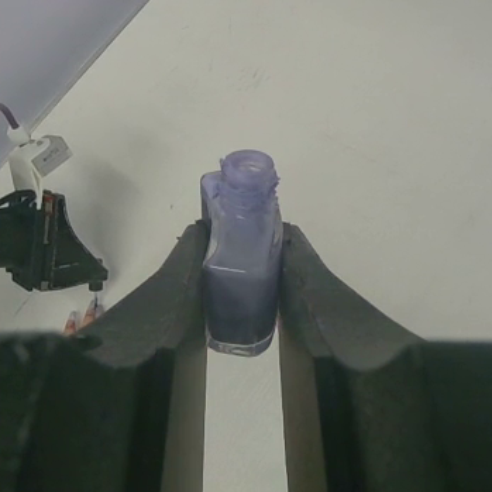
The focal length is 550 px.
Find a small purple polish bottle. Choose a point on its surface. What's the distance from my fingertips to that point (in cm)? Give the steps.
Where the fingertips would meet: at (246, 235), depth ≈ 14.9 cm
Small purple polish bottle: at (246, 236), depth ≈ 12.3 cm
Ahead = object depth - fingertip depth = 12.3 - 14.9 = -2.6 cm
Right of the fingertips ≈ 0.0 cm
Down from the fingertips ≈ -0.3 cm
Distance = sqrt(ahead^2 + right^2 + down^2) = sqrt((-2.6)^2 + 0.0^2 + (-0.3)^2) = 2.6 cm
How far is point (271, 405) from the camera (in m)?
0.53
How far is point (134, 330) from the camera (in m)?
0.08
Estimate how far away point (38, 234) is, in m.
0.55
